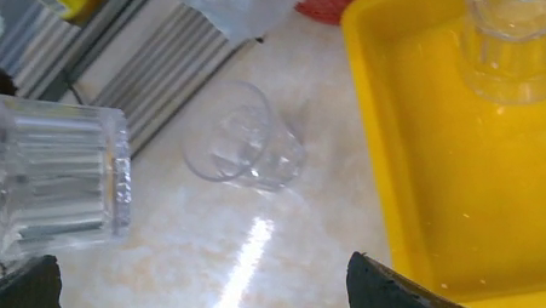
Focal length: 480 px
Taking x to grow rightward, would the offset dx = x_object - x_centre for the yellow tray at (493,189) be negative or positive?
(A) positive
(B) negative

(A) positive

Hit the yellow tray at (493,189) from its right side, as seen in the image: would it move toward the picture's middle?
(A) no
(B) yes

(B) yes

